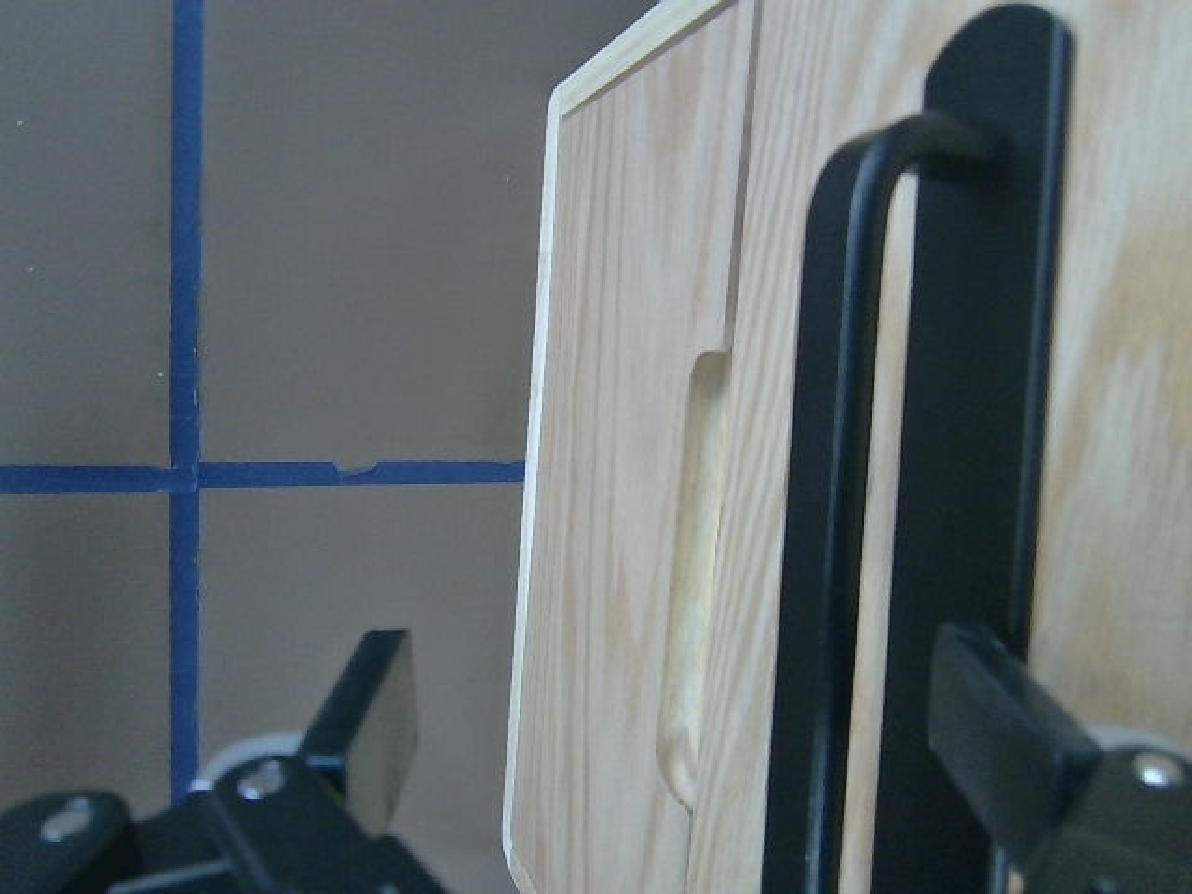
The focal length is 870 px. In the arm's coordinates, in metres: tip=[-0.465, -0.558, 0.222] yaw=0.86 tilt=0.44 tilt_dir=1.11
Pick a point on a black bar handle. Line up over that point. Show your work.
Black bar handle: at (829, 561)
Going straight down, the gripper lands at: (428, 490)
Error right in the image ≈ 0.010 m
Error up in the image ≈ 0.024 m, ignoring height (the point only appears below the landing spot because of the viewpoint)
Image right, in the arm's axes = (cos(yaw), sin(yaw)) = (cos(0.86), sin(0.86)) = (0.652, 0.758)
Image up, in the arm's axes = (-sin(yaw), cos(yaw)) = (-0.758, 0.652)
Move = error right · image right + error up · image up = 0.010 · (0.652, 0.758) + 0.024 · (-0.758, 0.652) = (-0.012, 0.023) m
New position = tip + move = (-0.465, -0.558) + (-0.012, 0.023) = (-0.477, -0.535) m
Length of the move = √((-0.012)² + 0.023²) = 0.026 m
Lined up already (within 0.02 m)? 0.026 ≥ 0.02, so no
